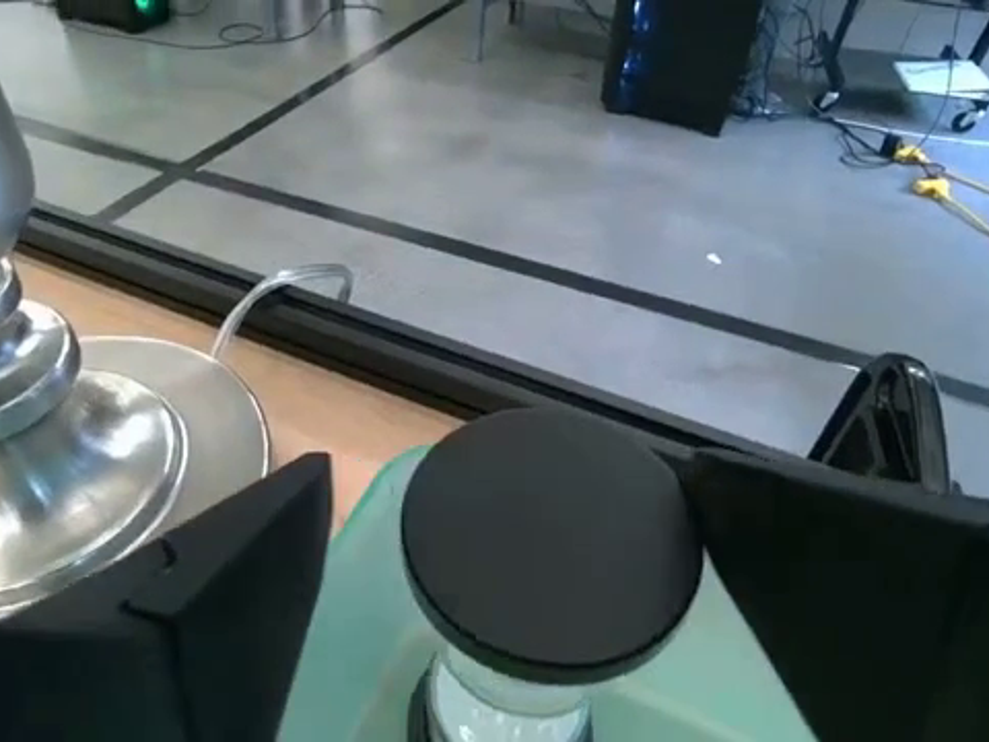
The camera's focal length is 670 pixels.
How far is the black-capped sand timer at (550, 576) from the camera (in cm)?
9.7
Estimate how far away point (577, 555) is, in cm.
9.9
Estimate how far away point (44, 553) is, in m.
0.159
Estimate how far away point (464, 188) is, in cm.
212.5
